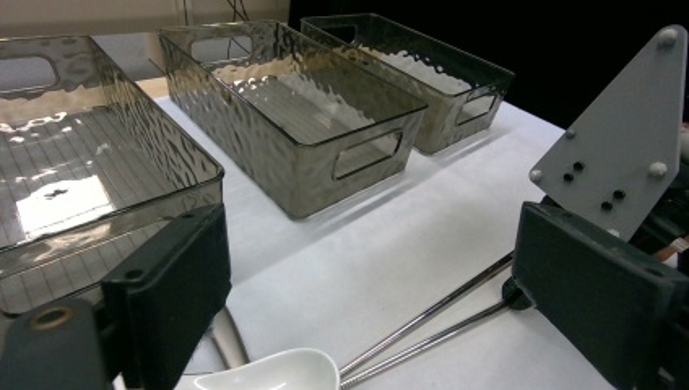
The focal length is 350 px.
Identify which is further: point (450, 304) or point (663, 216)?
point (450, 304)

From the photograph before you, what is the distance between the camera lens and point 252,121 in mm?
284

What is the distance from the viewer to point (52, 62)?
32.6cm

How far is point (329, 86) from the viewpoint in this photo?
0.43m

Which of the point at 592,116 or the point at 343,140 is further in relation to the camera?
the point at 343,140

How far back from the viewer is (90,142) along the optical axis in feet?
1.07

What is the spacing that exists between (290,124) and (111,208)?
8.03 inches

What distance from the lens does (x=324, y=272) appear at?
0.26m

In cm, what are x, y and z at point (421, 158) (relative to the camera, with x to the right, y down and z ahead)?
(8.8, -4.3, 40.5)

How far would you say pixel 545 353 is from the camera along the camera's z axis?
0.785 feet

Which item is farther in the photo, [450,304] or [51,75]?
[51,75]

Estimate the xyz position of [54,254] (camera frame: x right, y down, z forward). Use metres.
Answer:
(-0.135, 0.027, 0.163)

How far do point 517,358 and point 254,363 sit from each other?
17.0 cm

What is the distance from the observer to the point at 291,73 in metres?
0.47

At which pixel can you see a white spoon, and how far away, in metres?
(277, 372), 0.197 metres

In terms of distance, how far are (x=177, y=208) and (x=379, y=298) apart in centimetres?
14.6

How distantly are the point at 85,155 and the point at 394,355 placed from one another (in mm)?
311

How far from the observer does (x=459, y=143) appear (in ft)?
1.46
